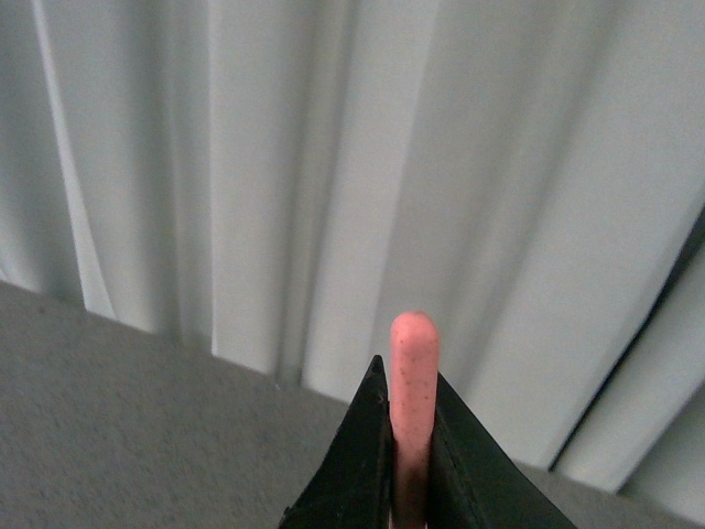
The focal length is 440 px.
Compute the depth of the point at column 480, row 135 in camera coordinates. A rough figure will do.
0.36 m
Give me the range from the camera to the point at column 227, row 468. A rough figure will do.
0.43 m
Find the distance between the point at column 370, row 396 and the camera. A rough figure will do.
0.08 m
